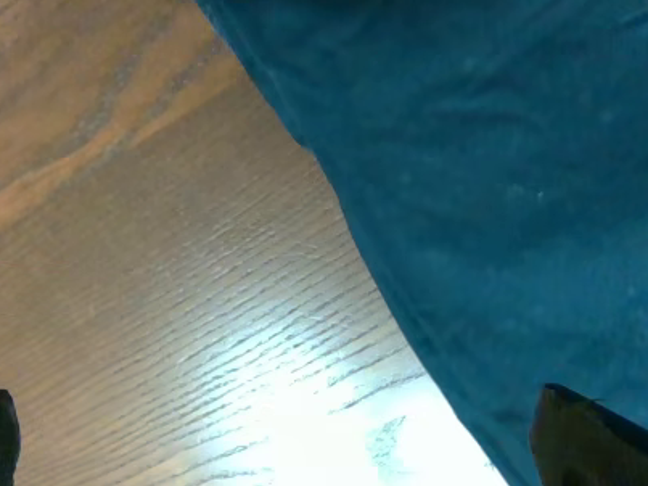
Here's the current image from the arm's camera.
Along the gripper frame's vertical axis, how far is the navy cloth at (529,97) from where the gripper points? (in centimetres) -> 3.5 centimeters up
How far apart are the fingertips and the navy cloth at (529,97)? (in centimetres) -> 19.2 centimeters
